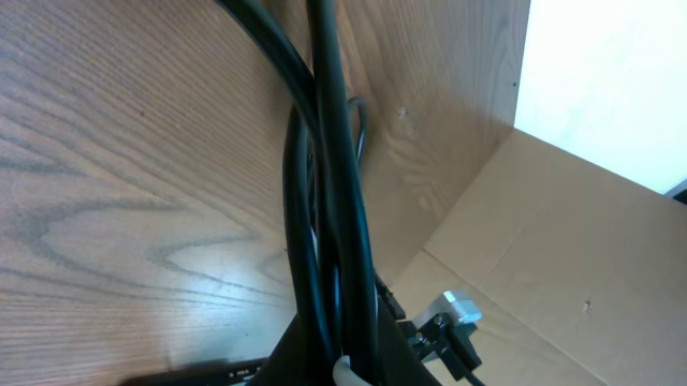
Between the surface at (386, 94) and the surface at (517, 321), what's closest to the camera? Answer in JSON. -> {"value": "surface at (386, 94)"}
If I'm looking through this camera, how far away is the small metal-tipped fitting located at (456, 314)? Use centimetres. Answer in JSON. -> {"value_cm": 25}
Give me the depth of the surface at (252, 57). Use centimetres. Answer in JSON. -> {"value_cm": 25}
What is the true 3D distance from the surface at (541, 132) to the cardboard wall located at (558, 247)? Use centimetres. Answer in JSON. -> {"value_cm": 28}
